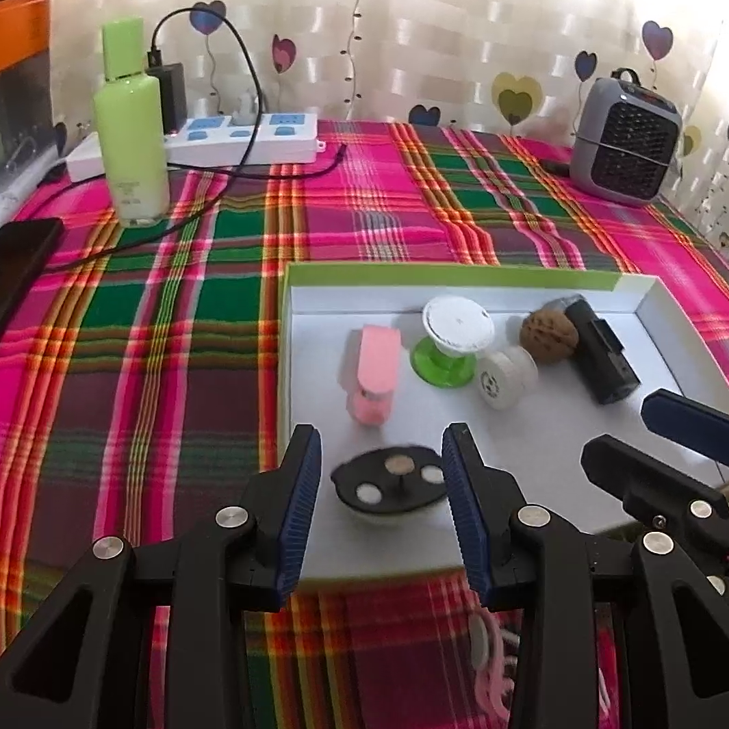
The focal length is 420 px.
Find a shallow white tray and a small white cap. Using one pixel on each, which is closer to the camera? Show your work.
Shallow white tray: pixel (660, 302), depth ≈ 23.7 cm
Small white cap: pixel (506, 377), depth ≈ 18.0 cm
Comparison: 18.0 < 23.7
Closer to the camera: small white cap
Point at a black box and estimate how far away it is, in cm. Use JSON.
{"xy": [602, 356], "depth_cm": 20.4}
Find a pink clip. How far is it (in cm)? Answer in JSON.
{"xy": [374, 374], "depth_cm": 17.4}
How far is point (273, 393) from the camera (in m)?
0.190
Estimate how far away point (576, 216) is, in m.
0.356
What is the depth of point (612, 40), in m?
0.416
